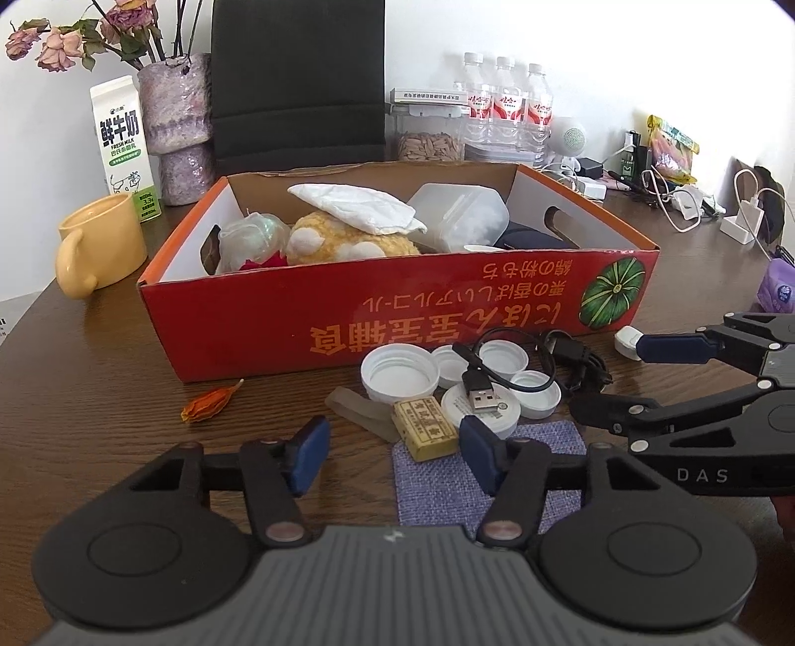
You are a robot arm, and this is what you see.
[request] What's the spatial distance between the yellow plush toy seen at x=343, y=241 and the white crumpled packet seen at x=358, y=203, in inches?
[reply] They're about 1.5 inches apart.
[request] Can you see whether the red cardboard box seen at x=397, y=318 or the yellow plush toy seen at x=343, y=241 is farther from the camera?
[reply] It would be the yellow plush toy.
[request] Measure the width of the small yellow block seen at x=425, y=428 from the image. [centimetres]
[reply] I'd put it at 2.2 centimetres.
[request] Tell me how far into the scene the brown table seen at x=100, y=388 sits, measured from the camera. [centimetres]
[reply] The camera is 19.1 centimetres from the brown table seen at x=100, y=388.
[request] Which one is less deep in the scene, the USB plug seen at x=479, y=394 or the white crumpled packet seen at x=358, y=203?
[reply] The USB plug sits closer.
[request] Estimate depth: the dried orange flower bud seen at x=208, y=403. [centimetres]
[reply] Maybe 17.6 centimetres.
